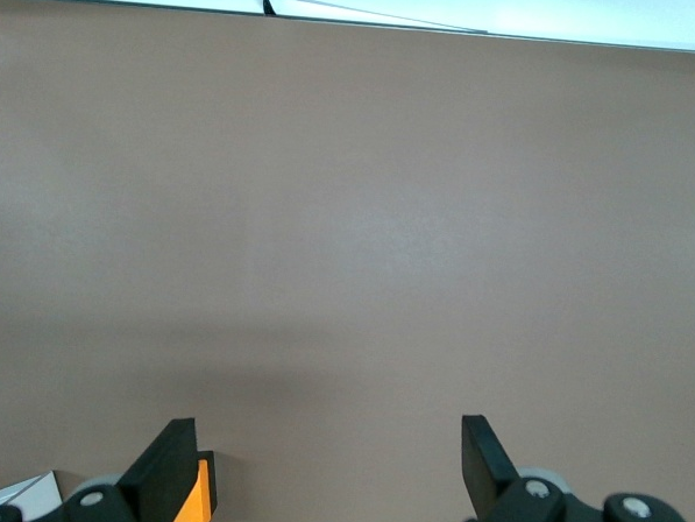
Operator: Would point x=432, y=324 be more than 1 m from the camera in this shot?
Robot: No
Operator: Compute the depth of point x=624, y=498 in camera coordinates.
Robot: 0.099 m
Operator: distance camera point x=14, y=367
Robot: 0.604 m
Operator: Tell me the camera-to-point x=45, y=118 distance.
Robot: 0.613 m
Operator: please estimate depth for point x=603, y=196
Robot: 0.618 m
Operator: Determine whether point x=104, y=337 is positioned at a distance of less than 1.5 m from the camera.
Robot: Yes
